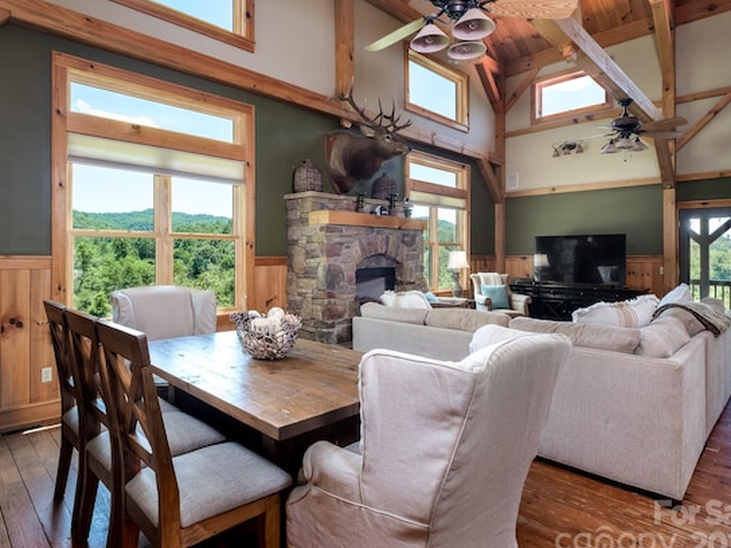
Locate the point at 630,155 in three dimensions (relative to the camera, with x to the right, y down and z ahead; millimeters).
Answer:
(4272, -1923, 7245)

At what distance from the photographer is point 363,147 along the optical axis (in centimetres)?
535

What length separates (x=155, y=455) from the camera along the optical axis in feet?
4.65

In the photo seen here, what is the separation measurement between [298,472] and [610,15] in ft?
27.1

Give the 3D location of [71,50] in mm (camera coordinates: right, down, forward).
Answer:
(-2331, -1779, 3512)

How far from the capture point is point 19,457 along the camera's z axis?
2853 mm

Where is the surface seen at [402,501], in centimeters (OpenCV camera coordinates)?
(11, 66, 134)

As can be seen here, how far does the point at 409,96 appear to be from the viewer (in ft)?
22.2

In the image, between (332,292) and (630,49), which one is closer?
(332,292)

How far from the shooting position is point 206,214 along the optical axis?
4544mm

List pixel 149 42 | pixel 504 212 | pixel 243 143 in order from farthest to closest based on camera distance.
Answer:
pixel 504 212
pixel 243 143
pixel 149 42

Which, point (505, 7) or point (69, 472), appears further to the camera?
point (505, 7)

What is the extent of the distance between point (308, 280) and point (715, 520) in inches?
148

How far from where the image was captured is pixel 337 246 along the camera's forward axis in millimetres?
4974

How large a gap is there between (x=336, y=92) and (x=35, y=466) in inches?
185

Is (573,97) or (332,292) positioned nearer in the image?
(332,292)

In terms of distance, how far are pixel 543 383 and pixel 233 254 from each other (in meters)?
3.94

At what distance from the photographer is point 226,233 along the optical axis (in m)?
4.72

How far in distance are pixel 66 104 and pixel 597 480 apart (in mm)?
4531

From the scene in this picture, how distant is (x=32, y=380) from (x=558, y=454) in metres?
3.71

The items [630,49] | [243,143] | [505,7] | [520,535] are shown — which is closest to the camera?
[520,535]

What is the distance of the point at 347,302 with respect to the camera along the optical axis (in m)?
5.09

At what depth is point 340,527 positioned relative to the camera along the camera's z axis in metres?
1.49
